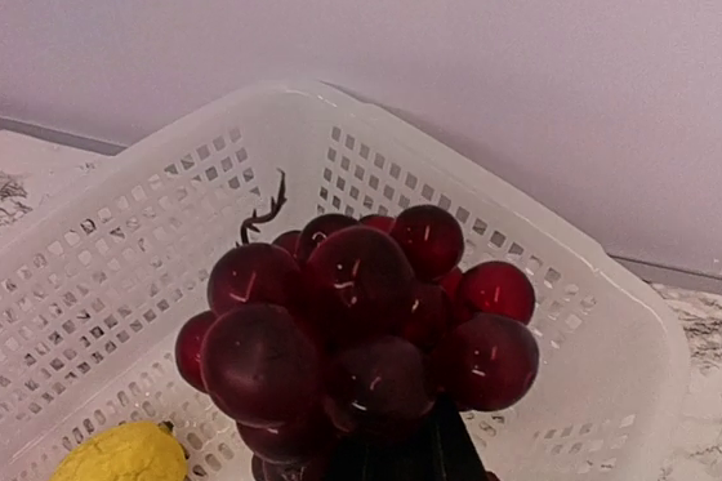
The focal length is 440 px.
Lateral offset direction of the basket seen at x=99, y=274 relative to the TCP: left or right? Left.
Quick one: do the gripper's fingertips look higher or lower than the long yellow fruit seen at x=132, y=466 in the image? Higher.
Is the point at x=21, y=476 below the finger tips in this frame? Yes.
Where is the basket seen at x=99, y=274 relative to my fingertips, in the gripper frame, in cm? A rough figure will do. Left: 15 cm / down: 3 cm / forward: 9 cm.
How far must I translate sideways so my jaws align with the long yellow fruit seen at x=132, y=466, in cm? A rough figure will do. Left: 11 cm.
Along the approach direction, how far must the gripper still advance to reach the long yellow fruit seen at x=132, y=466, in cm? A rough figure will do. Approx. 2 cm.
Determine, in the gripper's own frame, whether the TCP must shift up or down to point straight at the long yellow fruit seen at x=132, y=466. Down.
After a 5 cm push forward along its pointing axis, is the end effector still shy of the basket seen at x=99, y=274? Yes.
